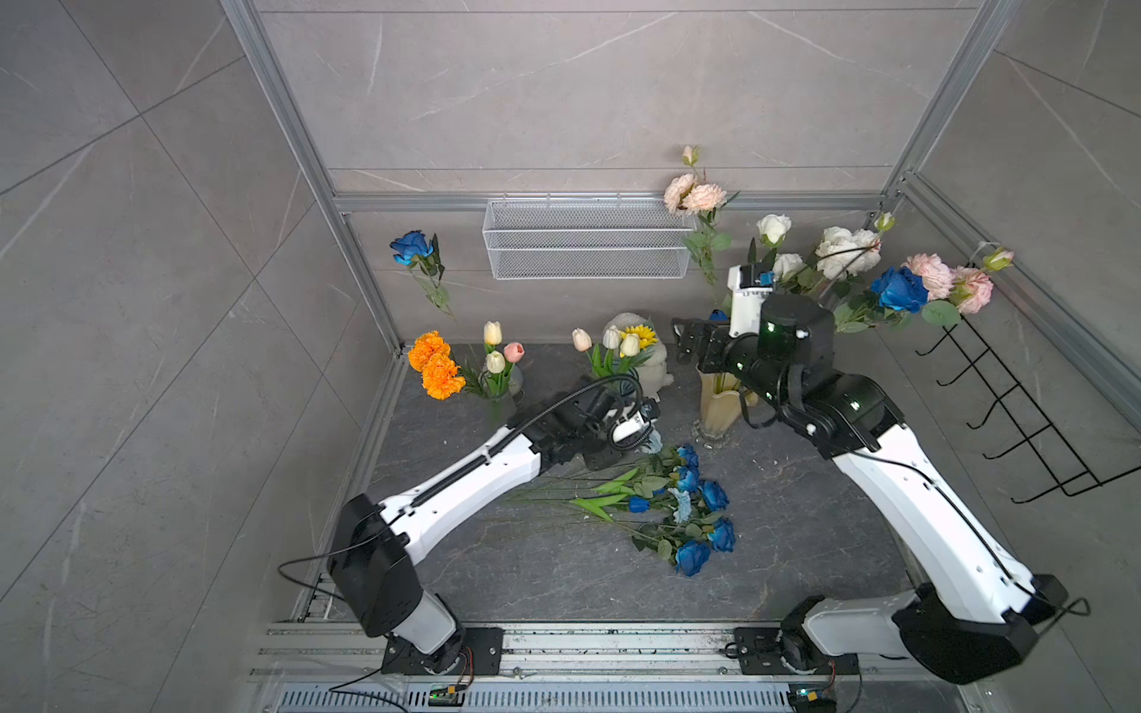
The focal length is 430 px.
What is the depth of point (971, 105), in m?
0.766
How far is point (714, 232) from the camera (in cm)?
80.5
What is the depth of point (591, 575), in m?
0.837
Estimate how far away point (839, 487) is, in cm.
95.4
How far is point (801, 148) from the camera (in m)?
0.871
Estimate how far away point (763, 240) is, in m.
0.803
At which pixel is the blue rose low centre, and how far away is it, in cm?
(722, 536), 83.6 cm
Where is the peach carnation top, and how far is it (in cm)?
(682, 193), 82.2 cm
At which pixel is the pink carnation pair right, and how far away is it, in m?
(970, 290), 0.664 m
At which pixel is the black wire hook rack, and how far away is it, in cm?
(1072, 477), 59.0 cm
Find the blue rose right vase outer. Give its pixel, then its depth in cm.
(898, 288), 61.0 cm
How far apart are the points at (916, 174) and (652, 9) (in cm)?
61.8
